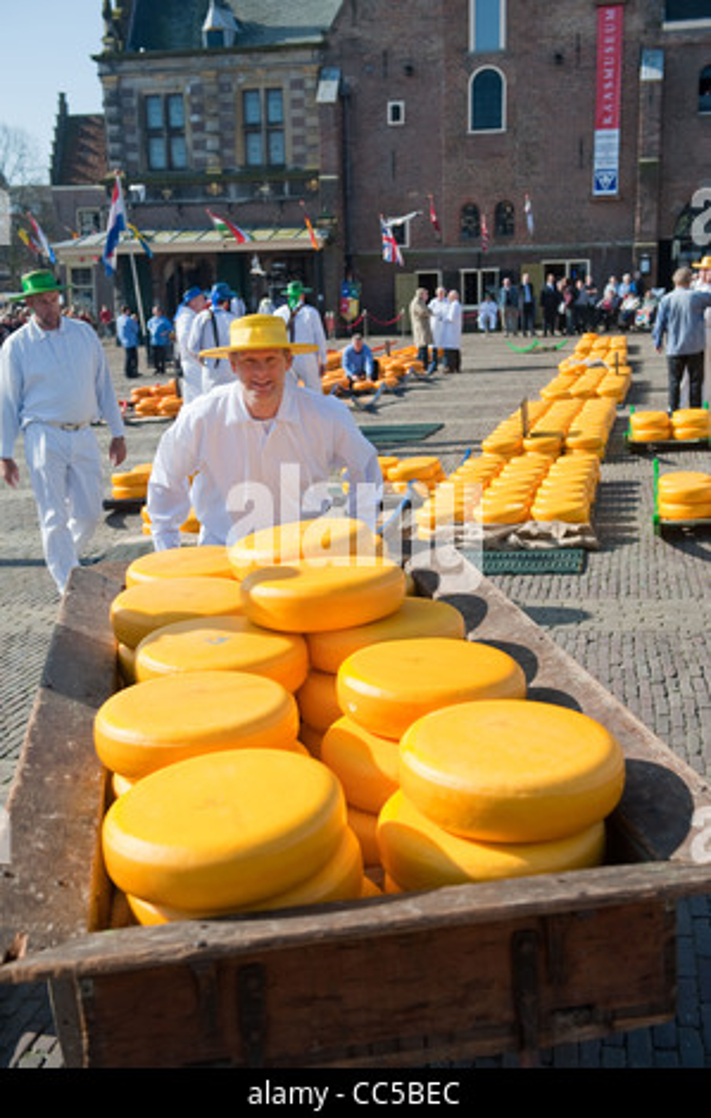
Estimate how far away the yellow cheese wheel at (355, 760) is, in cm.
283.0
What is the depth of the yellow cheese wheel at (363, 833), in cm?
276.6
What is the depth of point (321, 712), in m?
3.318
